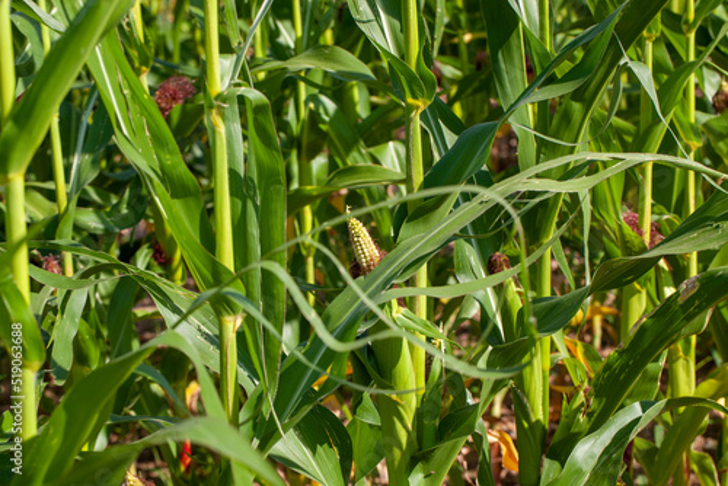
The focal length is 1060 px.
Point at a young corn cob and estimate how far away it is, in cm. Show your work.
Position in the image: (363, 248)
Edges: (348, 207), (367, 272)
Size in pixels = √((367 − 348)² + (272 − 207)²) = 68 px
True size ≈ 8.5 cm
Depth = focal length × true size / size in pixels = 1060 × 8.5 / 68 = 132.5 cm
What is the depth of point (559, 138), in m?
1.428
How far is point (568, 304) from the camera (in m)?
1.349
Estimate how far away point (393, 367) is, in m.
1.347
